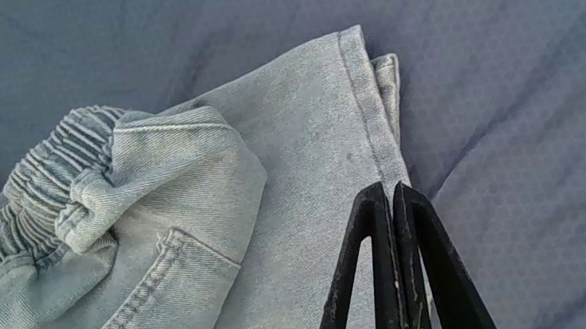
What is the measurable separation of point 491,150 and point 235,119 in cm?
16.5

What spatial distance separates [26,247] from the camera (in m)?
0.280

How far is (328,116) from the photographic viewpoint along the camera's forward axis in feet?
0.947

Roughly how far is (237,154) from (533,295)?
0.625 feet

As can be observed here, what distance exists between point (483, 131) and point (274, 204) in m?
0.139

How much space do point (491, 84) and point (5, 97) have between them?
0.403m

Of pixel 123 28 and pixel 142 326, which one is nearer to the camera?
pixel 142 326

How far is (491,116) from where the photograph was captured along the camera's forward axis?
26.5 centimetres

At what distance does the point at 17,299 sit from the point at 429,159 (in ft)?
0.820

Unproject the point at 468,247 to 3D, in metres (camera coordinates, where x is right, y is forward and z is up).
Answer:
(0.107, 0.263, -0.050)

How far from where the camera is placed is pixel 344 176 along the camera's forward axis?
0.277 m

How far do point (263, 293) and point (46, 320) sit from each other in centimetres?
12.3

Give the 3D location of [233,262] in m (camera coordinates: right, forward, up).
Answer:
(-0.036, 0.281, -0.060)

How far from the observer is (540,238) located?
0.247 m

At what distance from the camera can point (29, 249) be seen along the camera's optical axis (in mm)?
279

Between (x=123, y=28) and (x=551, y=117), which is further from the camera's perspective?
(x=123, y=28)

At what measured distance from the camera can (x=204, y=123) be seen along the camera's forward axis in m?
0.252

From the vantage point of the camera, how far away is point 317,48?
0.293 meters

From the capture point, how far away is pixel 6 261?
0.924ft

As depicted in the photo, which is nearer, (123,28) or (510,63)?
(510,63)

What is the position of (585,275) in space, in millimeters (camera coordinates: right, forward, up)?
(166, 235, -63)
